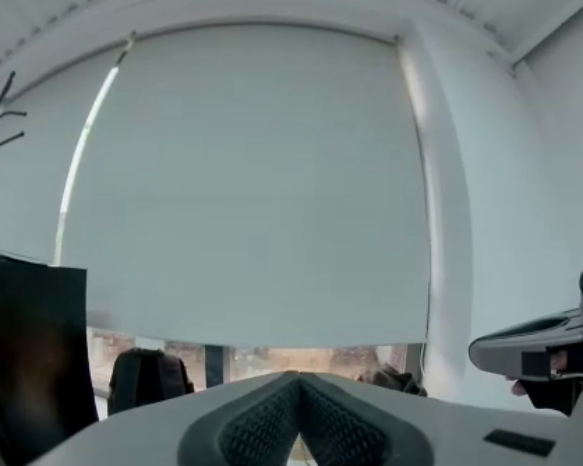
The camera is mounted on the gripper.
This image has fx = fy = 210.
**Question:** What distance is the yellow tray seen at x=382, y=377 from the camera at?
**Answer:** I can't see the yellow tray here.

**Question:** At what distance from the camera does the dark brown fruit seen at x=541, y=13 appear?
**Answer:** I don't see the dark brown fruit anywhere in the frame.

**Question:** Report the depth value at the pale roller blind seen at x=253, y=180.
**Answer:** 82.5 cm

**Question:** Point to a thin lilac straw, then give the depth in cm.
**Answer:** I don't see the thin lilac straw anywhere in the frame.

